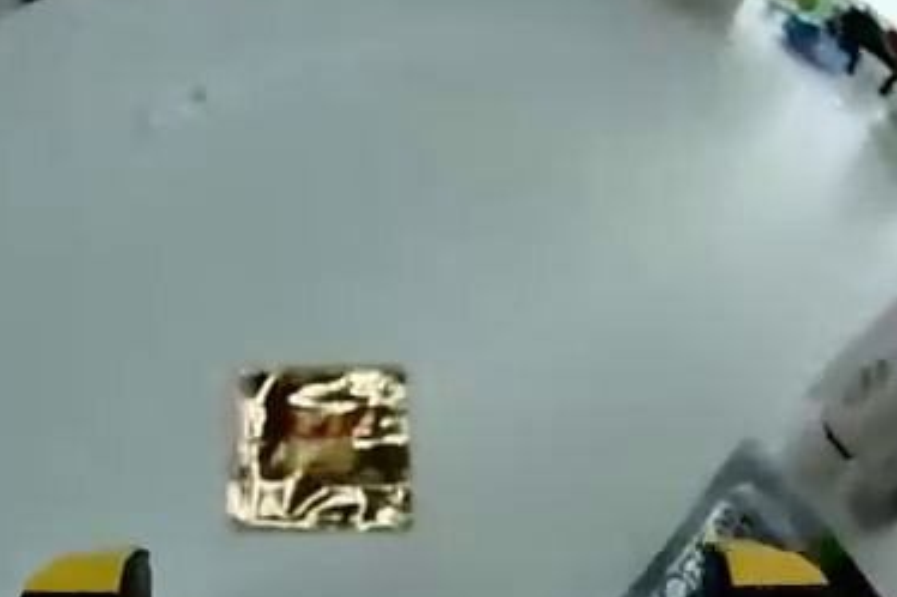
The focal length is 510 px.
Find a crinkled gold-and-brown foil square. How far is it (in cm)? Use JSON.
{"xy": [322, 447], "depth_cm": 17.7}
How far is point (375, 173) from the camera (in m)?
0.261
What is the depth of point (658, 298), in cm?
23.1
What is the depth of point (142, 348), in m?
0.192
